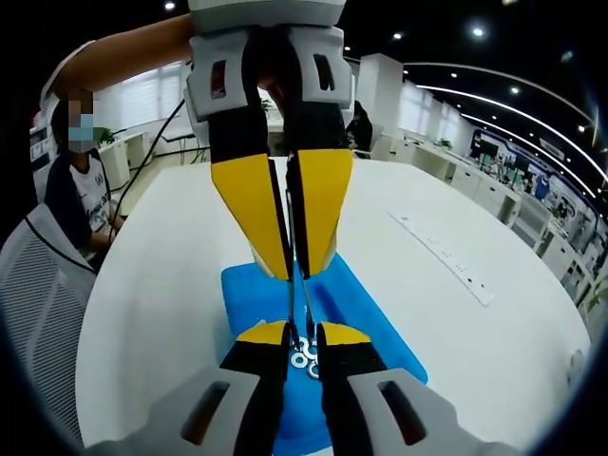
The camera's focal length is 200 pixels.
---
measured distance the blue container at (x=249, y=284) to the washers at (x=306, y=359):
91 mm.
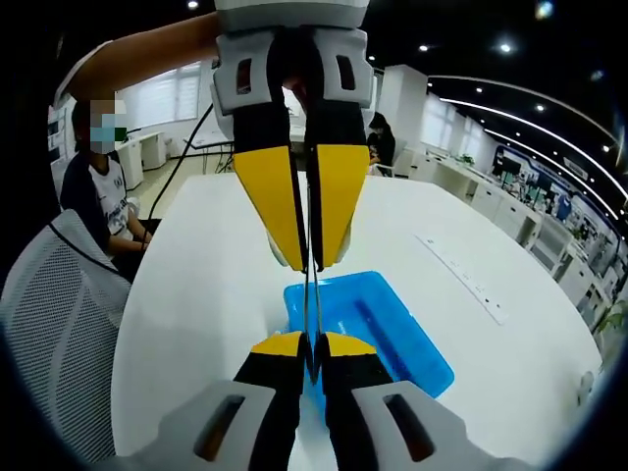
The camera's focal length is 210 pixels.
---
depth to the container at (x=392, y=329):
214 mm.
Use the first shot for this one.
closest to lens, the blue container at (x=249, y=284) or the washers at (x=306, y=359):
The washers.
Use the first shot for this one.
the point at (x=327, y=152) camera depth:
68 mm.
